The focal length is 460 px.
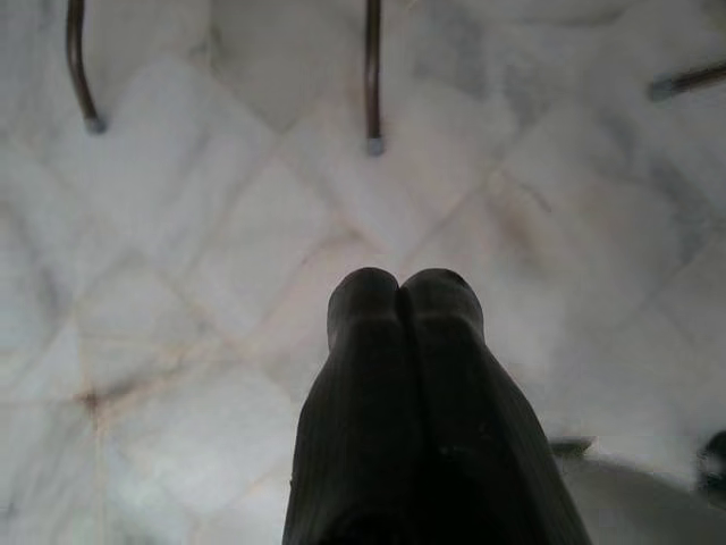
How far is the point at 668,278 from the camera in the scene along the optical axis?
0.605 meters

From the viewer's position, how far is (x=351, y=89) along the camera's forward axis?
0.678 metres

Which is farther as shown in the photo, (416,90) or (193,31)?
(193,31)

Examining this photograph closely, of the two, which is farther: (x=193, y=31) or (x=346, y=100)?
(x=193, y=31)

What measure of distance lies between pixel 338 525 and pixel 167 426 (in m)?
0.693

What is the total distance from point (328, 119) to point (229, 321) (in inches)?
12.80

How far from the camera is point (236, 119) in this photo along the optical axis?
70.0 centimetres

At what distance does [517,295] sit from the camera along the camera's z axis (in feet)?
2.042

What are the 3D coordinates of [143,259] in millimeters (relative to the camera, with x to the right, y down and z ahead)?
(-336, -21, 700)

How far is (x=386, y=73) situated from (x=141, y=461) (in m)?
0.664

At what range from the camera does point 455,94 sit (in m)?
0.661

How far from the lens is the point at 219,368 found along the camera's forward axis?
0.667 meters

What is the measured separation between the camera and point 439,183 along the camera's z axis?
0.649 meters

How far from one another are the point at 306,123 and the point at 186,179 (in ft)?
0.660

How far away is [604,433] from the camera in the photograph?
1.950 ft

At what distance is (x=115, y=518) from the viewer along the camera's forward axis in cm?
66.9

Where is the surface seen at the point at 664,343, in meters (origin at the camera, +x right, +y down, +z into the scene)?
(0.382, 0.090, 0.597)

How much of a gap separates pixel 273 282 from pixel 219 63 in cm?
35.8

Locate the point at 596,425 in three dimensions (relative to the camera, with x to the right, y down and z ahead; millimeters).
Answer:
(294, 195, 597)

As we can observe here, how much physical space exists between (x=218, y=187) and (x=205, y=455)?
1.267 ft

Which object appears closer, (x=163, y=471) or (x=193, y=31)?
(x=163, y=471)
